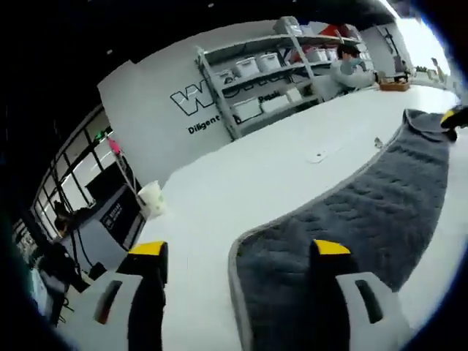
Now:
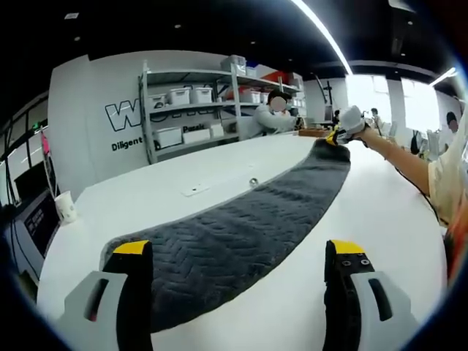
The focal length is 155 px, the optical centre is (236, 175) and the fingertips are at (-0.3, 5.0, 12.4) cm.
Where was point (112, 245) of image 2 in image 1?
[244, 241]
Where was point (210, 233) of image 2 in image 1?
[373, 205]
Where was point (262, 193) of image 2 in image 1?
[397, 154]
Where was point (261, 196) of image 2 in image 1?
[398, 157]
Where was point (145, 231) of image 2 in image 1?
[291, 214]
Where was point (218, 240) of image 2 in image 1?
[385, 212]
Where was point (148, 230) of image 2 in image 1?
[295, 212]
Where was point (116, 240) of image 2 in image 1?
[250, 233]
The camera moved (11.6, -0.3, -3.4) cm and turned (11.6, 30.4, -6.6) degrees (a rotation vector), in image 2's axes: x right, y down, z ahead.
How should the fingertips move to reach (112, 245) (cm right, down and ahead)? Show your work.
In image 1: (244, 241)
Lens distortion: too large to triangulate
Depth ~ 17.0 cm
Right of the camera ~ -20.2 cm
Down from the camera ~ 11.3 cm
Offset = (right, down, depth) - fingertips = (-20.2, 11.3, 17.0) - (-0.3, 5.0, 12.4) = (-19.9, 6.3, 4.6) cm
Is that point where the fingertips would close? no
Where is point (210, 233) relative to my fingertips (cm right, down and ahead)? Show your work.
In image 1: (373, 205)
Lens distortion: too large to triangulate
Depth ~ 21.8 cm
Right of the camera ~ -4.0 cm
Down from the camera ~ 8.7 cm
Offset = (right, down, depth) - fingertips = (-4.0, 8.7, 21.8) - (-0.3, 5.0, 12.4) = (-3.7, 3.7, 9.4) cm
Is that point where the fingertips would close? no
